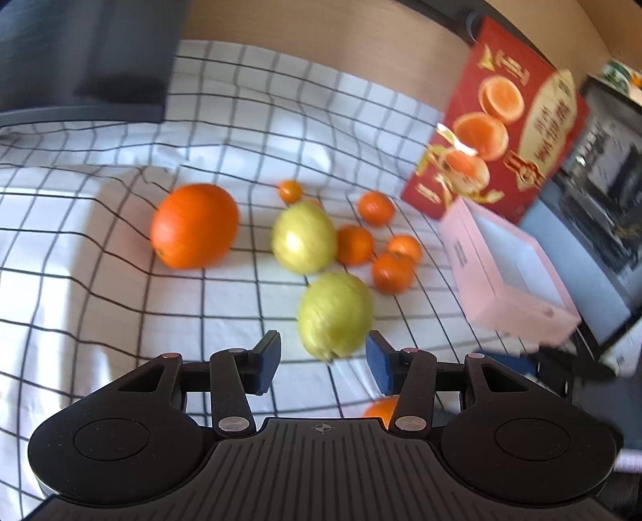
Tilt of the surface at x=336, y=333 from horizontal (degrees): 50
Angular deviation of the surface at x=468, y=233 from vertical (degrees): 7
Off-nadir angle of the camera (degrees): 50
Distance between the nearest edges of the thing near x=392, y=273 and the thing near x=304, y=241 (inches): 2.0
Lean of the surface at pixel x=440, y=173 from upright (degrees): 0
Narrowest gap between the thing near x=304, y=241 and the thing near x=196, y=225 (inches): 1.3
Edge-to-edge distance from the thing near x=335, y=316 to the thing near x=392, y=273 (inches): 2.8
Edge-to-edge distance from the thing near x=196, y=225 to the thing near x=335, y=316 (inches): 2.9
